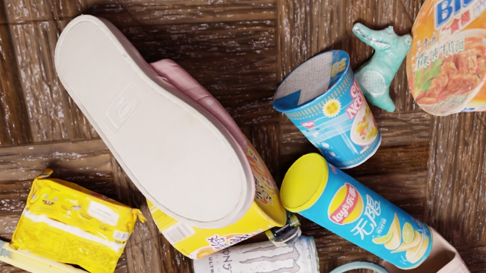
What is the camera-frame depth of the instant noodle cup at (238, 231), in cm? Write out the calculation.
Edge pixels: (164, 237), (271, 173)
True size across the view ≈ 13.9 cm
Size in the image = √((271 - 164)² + (237 - 173)²) = 125 px
Focal length ≈ 570 px
Depth = focal length · true size / size in the image = 570 · 13.9 / 125 = 63.4 cm
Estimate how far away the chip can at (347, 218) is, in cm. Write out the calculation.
Edge pixels: (286, 173), (431, 249)
True size across the view ≈ 20.1 cm
Size in the image = √((431 - 286)² + (249 - 173)²) = 164 px
Depth = focal length · true size / size in the image = 570 · 20.1 / 164 = 69.9 cm
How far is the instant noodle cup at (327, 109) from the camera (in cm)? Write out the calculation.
Edge pixels: (293, 70), (376, 151)
True size across the view ≈ 13.3 cm
Size in the image = √((376 - 293)² + (151 - 70)²) = 116 px
Depth = focal length · true size / size in the image = 570 · 13.3 / 116 = 65.4 cm
